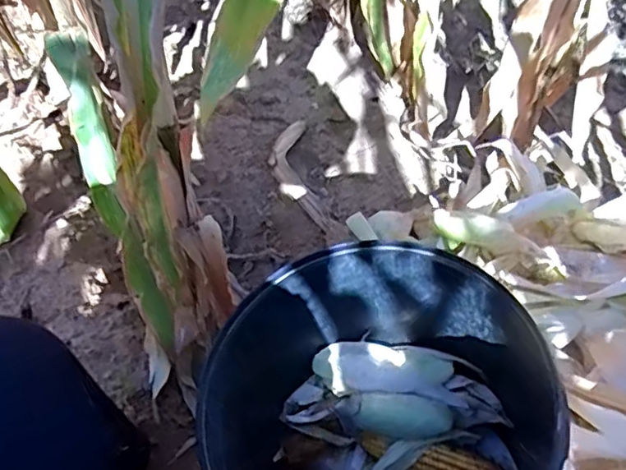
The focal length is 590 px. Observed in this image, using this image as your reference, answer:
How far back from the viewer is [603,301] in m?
0.77

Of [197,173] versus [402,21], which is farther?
[402,21]

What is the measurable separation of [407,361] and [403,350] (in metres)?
0.03

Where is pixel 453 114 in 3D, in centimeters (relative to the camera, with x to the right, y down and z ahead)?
(34.2, -29.2, 142.2)

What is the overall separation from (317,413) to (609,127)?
3.469 feet

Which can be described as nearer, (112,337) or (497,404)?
(497,404)

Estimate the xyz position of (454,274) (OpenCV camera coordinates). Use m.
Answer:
(0.139, 0.039, 0.574)

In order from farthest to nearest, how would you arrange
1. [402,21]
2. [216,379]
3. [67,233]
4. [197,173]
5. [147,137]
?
[402,21] > [197,173] > [67,233] > [216,379] > [147,137]

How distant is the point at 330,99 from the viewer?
140.5 centimetres

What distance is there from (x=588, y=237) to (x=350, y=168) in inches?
19.98

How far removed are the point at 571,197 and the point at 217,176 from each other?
0.64 meters

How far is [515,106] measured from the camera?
1081 millimetres

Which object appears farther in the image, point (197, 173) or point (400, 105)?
point (400, 105)

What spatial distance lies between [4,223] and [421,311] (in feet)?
2.42

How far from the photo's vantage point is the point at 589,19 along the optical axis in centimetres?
100.3

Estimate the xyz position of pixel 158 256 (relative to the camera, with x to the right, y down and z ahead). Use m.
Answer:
(-0.172, 0.024, 0.653)

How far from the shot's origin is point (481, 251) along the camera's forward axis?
897 millimetres

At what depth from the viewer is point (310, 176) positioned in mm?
1239

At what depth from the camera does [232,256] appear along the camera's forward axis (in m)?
1.05

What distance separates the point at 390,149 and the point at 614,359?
69.6 cm

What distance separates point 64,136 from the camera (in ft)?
4.21

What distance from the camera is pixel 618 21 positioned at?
1.64 metres

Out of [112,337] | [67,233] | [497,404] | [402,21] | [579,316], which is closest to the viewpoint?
[497,404]
